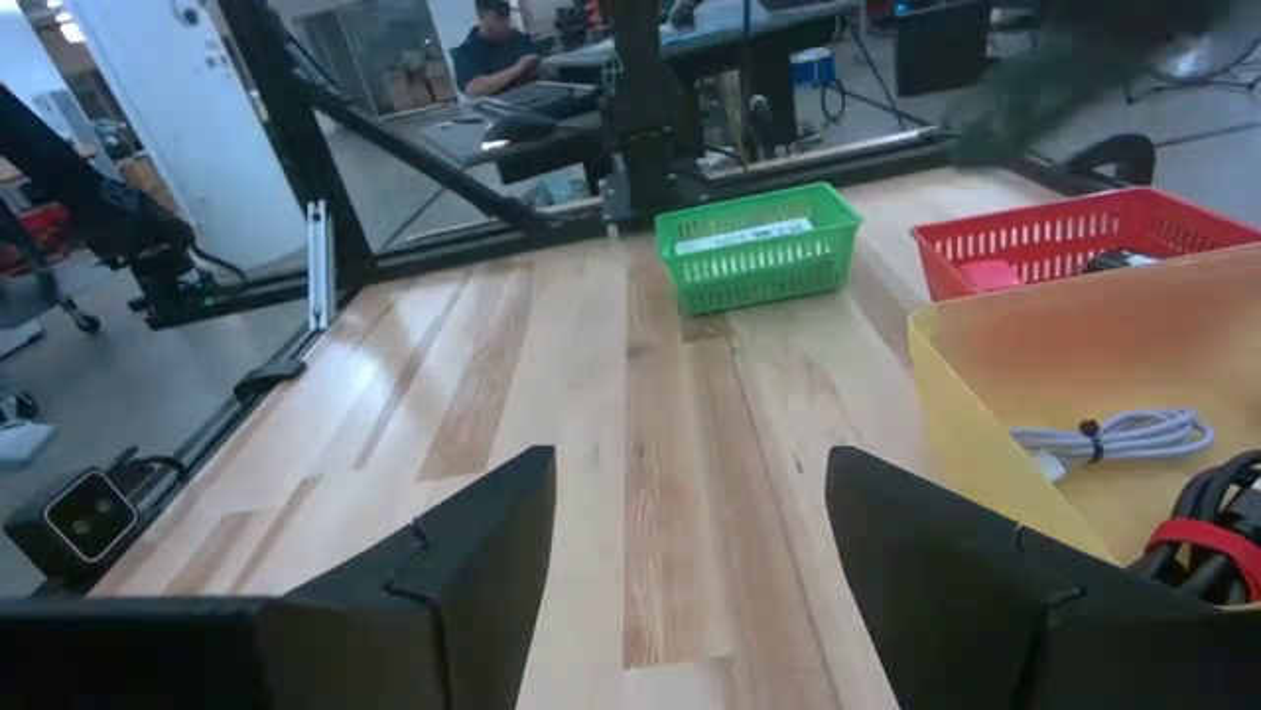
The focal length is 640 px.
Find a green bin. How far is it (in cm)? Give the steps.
Location: (755, 249)
Opposite edges: (669, 267), (855, 230)
Span in the image = √((855 - 669)² + (267 - 230)²) = 190 px
True span ≈ 13.8 cm
Depth = focal length × true span / span in the image = 640 × 13.8 / 190 = 46.5 cm
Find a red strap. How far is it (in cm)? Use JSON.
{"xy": [1189, 531], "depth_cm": 22.2}
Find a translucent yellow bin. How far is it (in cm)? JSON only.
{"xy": [1057, 354], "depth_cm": 32.7}
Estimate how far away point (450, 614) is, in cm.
6.1
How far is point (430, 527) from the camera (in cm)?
7.4
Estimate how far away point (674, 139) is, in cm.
73.9
